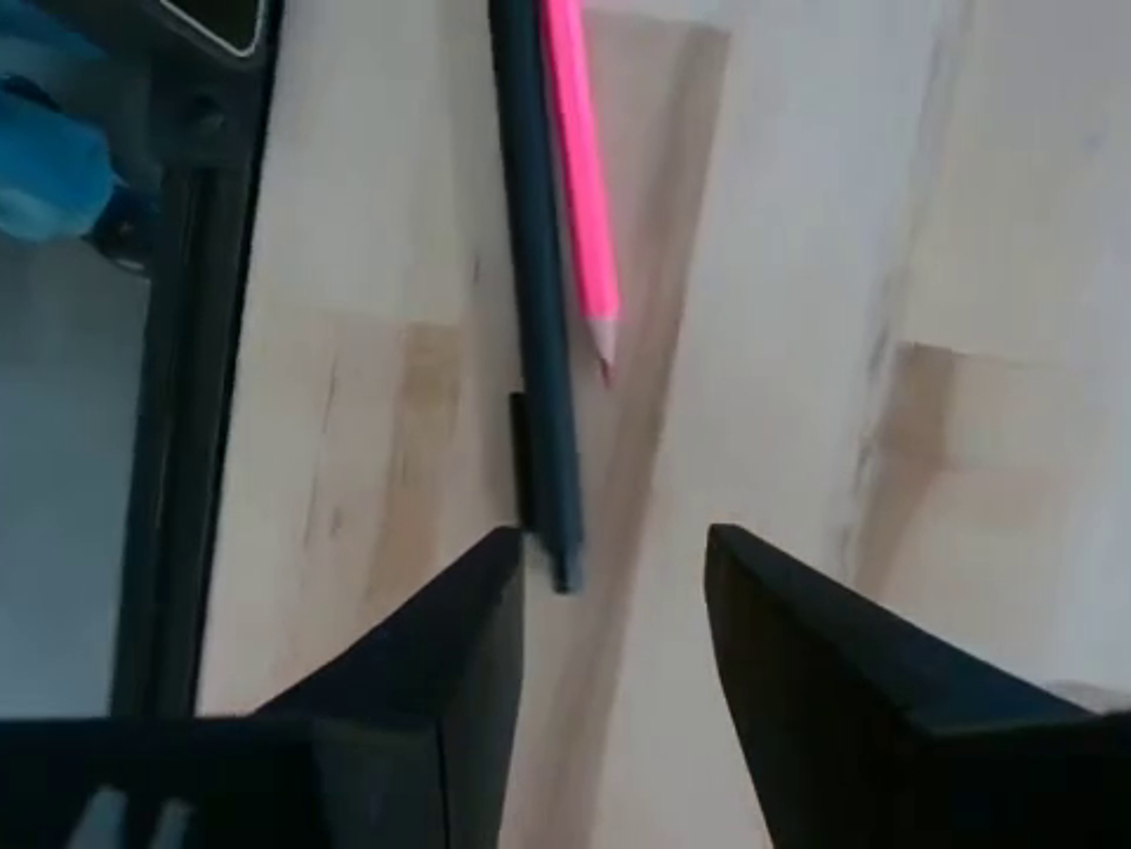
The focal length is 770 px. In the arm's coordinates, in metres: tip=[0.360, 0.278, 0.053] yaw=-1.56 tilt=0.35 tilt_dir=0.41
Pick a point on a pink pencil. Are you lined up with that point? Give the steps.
Pink pencil: pixel (602, 270)
Going straight down, the gripper lands at: (639, 503)
Error right in the picture ~ -0.008 m
Error up in the picture ~ 0.048 m
Picture right, in the arm's axes = (cos(yaw), sin(yaw)) = (cos(-1.56), sin(-1.56)) = (0.011, -1.000)
Picture up, in the arm's axes = (-sin(yaw), cos(yaw)) = (1.000, 0.011)
Move = error right * picture right + error up * picture up = -0.008 * (0.011, -1.000) + 0.048 * (1.000, 0.011) = (0.048, 0.009) m
Target = tip + move = (0.360, 0.278) + (0.048, 0.009) = (0.408, 0.287) m
Length of the move = sqrt(0.048**2 + 0.009**2) = 0.049 m
Lined up (within 0.02 m)? 0.049 >= 0.02, so no
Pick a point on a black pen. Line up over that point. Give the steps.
Black pen: pixel (545, 446)
Going straight down, the gripper lands at: (639, 503)
Error right in the picture ~ -0.020 m
Error up in the picture ~ 0.012 m
Picture right, in the arm's axes = (cos(yaw), sin(yaw)) = (cos(-1.56), sin(-1.56)) = (0.011, -1.000)
Picture up, in the arm's axes = (-sin(yaw), cos(yaw)) = (1.000, 0.011)
Move = error right * picture right + error up * picture up = -0.020 * (0.011, -1.000) + 0.012 * (1.000, 0.011) = (0.012, 0.020) m
Target = tip + move = (0.360, 0.278) + (0.012, 0.020) = (0.372, 0.298) m
Length of the move = sqrt(0.012**2 + 0.020**2) = 0.023 m
Already lined up (within 0.02 m)? 0.023 >= 0.02, so no
